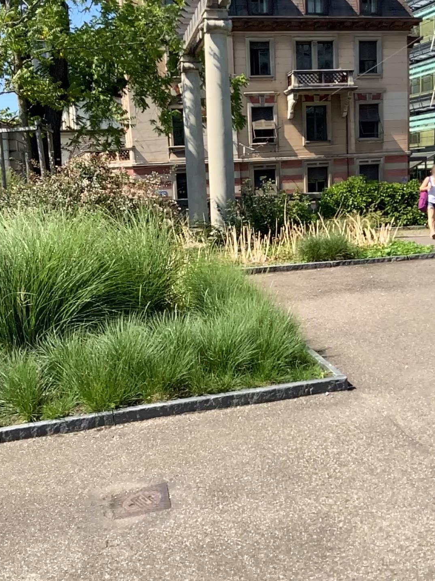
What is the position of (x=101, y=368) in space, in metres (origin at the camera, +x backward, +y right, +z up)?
(-4.21, -0.75, -0.50)

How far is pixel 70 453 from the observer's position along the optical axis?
3.67 meters

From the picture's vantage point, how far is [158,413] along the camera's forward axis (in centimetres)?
415

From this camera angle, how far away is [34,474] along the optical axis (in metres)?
3.44

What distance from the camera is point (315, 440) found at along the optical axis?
3.53 metres

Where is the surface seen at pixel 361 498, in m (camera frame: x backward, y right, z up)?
(-2.88, 0.64, -0.93)

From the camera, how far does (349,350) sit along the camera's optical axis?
4978mm

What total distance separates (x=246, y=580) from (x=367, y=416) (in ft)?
5.38

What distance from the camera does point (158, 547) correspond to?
266 cm

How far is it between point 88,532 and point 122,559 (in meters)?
0.30

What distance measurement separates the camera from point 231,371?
14.7 ft

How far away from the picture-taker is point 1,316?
4.73 metres

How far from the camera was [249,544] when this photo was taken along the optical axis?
261 centimetres

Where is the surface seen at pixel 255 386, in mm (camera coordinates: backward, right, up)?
(-4306, 255, -641)
